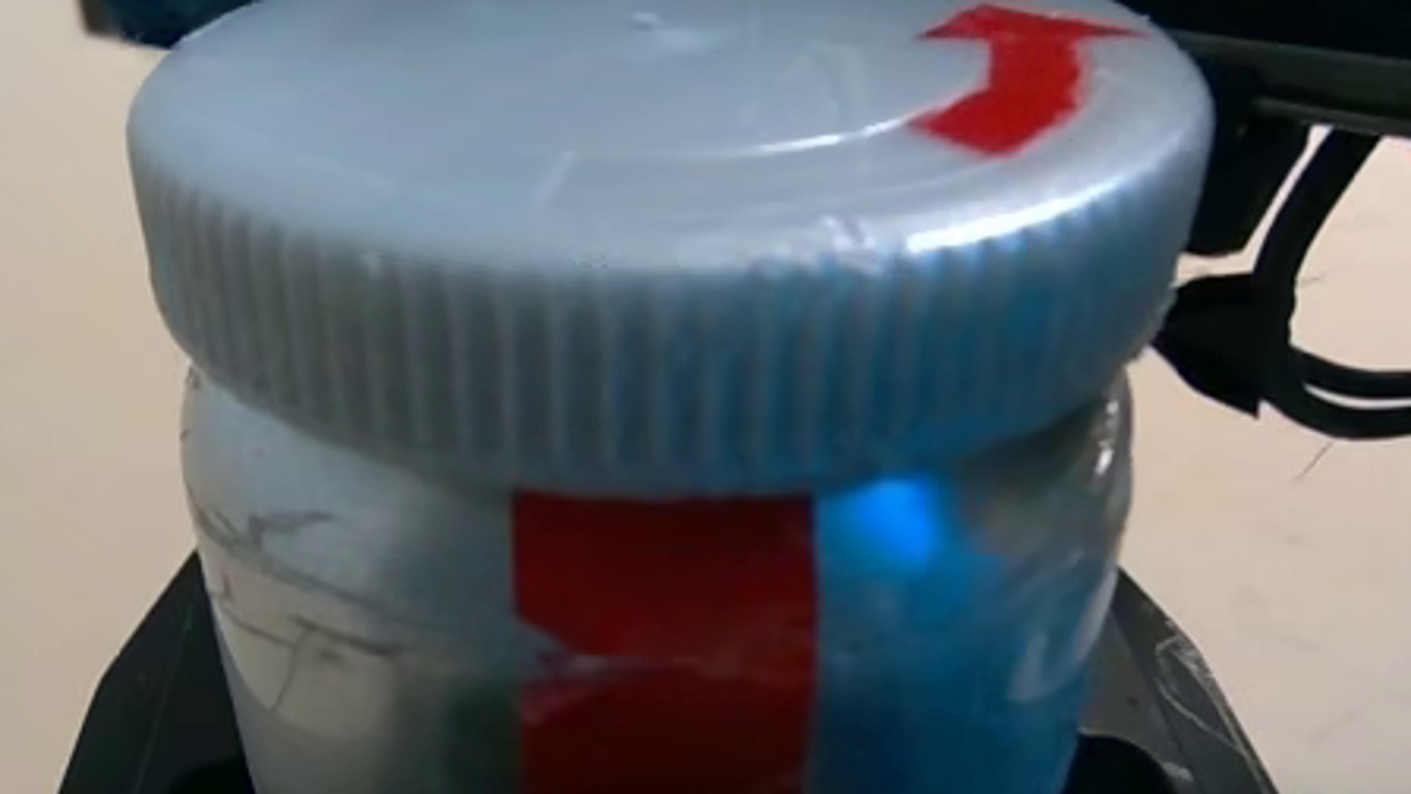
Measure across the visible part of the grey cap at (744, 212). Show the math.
Physical size ≈ 5.2 cm
Edge pixels: (143, 212), (1192, 212)
Size in the image = 1192 - 143 = 1049 px
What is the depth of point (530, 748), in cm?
6.4
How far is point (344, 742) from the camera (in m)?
0.069
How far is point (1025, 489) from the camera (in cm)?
6.3
